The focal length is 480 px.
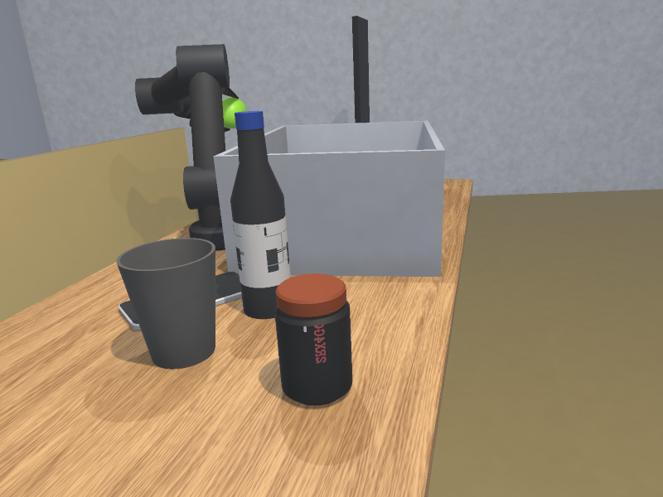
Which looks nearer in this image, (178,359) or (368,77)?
(178,359)

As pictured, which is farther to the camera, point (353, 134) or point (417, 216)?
point (353, 134)

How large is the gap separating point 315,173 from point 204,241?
0.195 metres

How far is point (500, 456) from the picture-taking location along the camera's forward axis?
1.403 meters

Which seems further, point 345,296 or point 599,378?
point 599,378

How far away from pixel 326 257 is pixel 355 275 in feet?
0.157

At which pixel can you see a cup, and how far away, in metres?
(173, 298), 0.437 metres

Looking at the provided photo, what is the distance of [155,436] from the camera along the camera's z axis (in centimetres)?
38.2

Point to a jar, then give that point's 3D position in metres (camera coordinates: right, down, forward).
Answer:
(313,338), at (-0.014, 0.071, 0.380)

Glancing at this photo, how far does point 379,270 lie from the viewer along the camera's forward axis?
66.1 cm

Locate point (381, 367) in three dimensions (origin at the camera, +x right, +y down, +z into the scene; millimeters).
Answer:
(48, 113, 457)

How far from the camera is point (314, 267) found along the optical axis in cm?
67.2

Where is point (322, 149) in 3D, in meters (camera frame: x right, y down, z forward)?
(-0.018, -0.207, 1.006)

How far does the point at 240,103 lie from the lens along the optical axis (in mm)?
1238

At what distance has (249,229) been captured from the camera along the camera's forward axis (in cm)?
52.4

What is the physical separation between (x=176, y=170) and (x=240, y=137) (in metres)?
0.974

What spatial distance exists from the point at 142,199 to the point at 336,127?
59.7 centimetres

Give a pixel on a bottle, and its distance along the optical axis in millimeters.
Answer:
(258, 220), 520 millimeters

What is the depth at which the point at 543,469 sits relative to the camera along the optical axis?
4.438 feet

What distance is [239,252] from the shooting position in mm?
543
